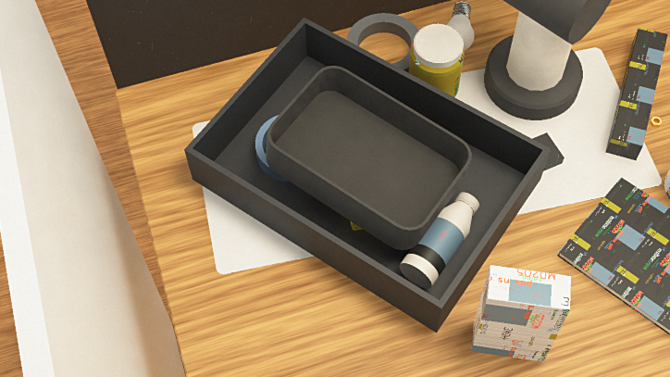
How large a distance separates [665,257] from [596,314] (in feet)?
0.382

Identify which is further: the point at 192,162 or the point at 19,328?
the point at 192,162

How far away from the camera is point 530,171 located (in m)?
1.176

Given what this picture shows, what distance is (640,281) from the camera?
117.1 centimetres

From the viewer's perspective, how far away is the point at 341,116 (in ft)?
4.079

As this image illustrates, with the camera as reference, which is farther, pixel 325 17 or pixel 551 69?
pixel 325 17

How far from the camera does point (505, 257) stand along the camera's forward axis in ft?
3.947

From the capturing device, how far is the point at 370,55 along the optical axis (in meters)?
1.270

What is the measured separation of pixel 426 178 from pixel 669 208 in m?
0.312

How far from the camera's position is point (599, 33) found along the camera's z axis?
1379 mm

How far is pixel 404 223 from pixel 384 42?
327 millimetres

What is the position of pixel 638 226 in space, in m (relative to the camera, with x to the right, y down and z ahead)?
(0.383, 0.048, 1.208)

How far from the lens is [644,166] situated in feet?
4.151

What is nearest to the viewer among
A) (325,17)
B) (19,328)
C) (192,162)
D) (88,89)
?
(19,328)

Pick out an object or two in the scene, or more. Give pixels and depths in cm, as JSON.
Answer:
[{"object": "bottle", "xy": [440, 242], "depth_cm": 115.8}, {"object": "box", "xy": [637, 94], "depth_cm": 128.1}, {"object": "jar", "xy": [438, 57], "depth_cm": 123.3}]

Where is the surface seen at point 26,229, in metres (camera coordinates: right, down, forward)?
(-0.226, 0.030, 0.692)

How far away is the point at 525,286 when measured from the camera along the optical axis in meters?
1.011

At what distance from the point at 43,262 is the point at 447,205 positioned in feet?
2.087
